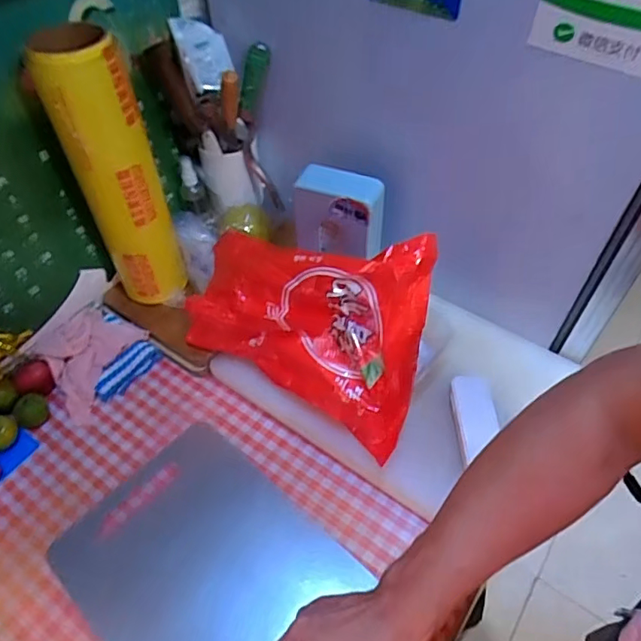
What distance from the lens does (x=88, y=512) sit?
0.619 m

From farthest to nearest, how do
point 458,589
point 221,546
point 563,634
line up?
point 563,634 > point 221,546 > point 458,589

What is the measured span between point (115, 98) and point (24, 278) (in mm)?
290

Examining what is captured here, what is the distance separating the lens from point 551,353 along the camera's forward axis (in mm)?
716

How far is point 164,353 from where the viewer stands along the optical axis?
756 millimetres

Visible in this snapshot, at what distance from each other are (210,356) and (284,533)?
0.853ft

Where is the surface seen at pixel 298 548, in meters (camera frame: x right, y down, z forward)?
(-0.025, 0.261, 0.589)

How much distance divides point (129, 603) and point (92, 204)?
474mm

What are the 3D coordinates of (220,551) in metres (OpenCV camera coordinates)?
(-0.115, 0.266, 0.590)

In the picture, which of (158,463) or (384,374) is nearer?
(384,374)

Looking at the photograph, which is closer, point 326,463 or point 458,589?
point 458,589

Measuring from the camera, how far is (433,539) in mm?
396

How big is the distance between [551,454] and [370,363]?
24.5 cm

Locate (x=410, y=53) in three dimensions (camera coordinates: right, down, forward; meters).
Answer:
(0.113, -0.337, 0.647)

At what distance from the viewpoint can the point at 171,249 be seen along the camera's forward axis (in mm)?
755

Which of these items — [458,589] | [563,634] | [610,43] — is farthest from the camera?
[563,634]

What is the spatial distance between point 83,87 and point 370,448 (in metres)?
0.508

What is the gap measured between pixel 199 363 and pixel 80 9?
18.36 inches

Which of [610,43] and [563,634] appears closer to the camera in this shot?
[610,43]

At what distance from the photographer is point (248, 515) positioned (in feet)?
2.015

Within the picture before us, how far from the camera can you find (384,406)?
59.1 centimetres

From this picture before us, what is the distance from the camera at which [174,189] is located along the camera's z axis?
2.741 feet

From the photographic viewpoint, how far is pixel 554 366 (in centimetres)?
69.9
